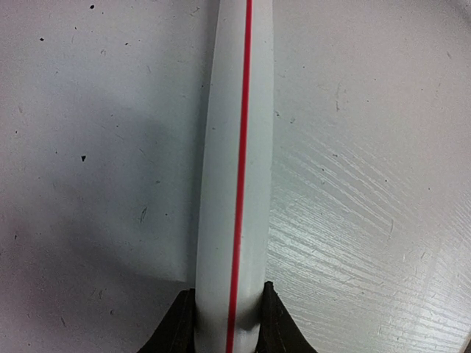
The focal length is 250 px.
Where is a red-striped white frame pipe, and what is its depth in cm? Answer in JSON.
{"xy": [234, 209], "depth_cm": 9.5}
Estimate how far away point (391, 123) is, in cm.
11.3
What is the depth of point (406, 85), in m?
0.118
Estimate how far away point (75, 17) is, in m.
0.108
